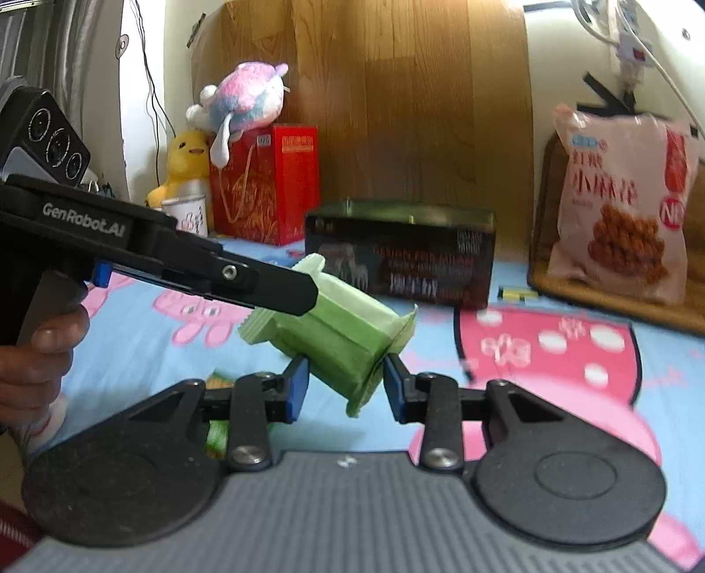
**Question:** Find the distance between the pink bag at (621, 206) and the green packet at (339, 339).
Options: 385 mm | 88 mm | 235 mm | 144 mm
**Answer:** 385 mm

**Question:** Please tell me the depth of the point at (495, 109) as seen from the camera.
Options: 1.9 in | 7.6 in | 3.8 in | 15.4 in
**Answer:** 15.4 in

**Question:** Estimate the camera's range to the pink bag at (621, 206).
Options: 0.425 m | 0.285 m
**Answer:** 0.285 m

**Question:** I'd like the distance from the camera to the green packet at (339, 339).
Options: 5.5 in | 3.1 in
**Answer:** 5.5 in

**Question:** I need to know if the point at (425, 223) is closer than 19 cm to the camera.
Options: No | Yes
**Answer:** No

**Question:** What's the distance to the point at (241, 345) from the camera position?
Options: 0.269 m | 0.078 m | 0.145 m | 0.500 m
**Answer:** 0.269 m

